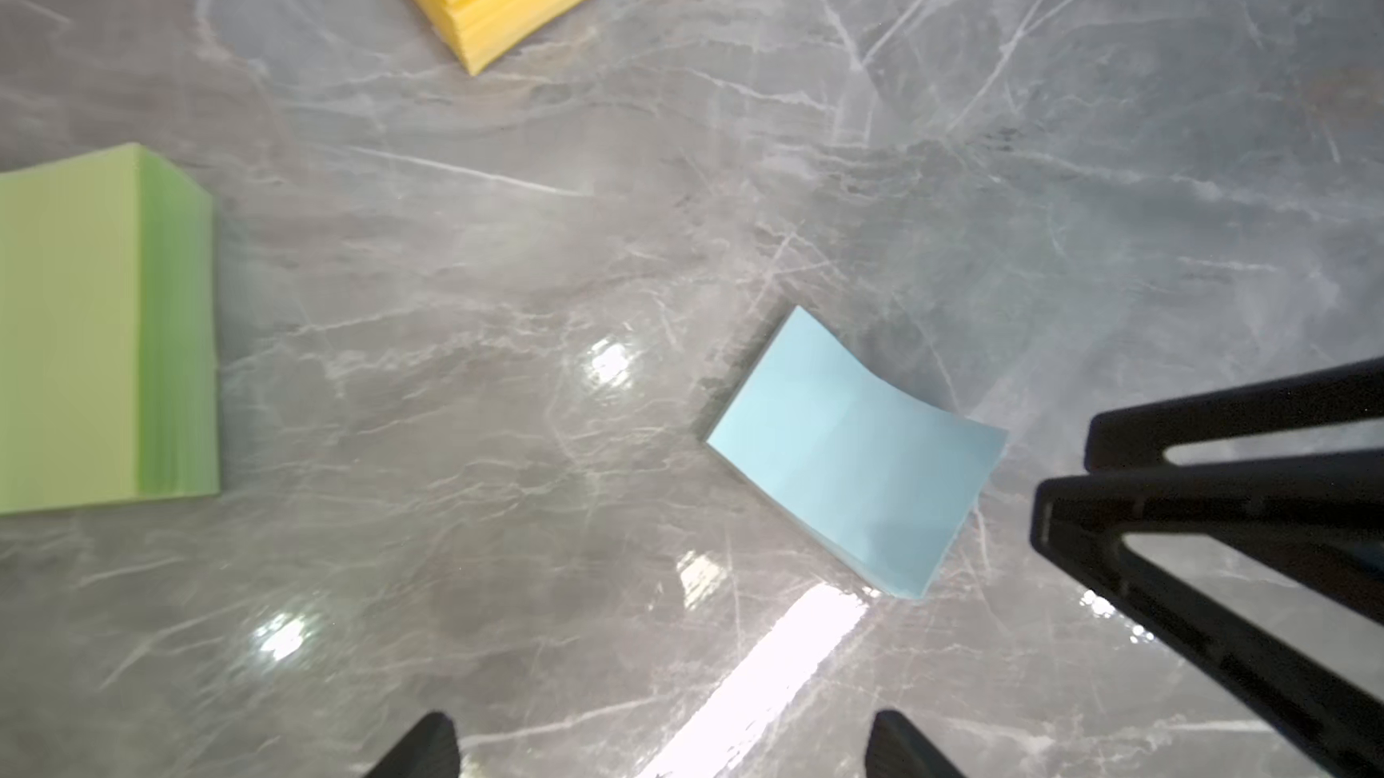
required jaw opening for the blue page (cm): 5
